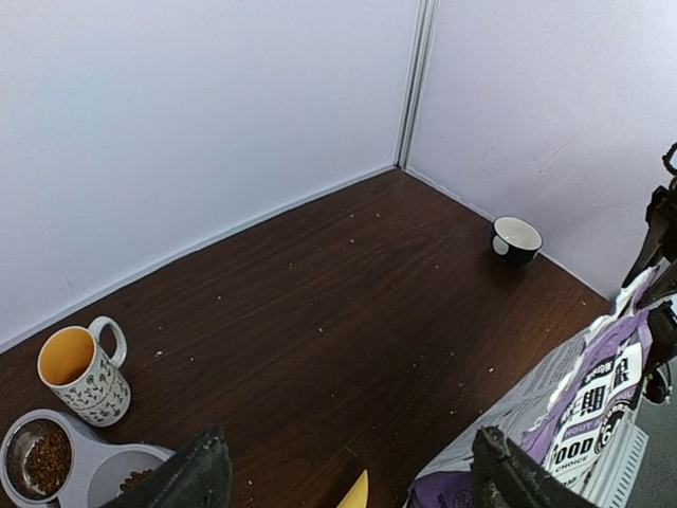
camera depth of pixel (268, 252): 26 in
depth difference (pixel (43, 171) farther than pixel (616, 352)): 5 in
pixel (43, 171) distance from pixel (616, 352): 29 in
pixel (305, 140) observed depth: 29 in
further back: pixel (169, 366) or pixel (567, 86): pixel (567, 86)
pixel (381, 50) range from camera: 29 in
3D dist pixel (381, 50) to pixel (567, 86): 17 in
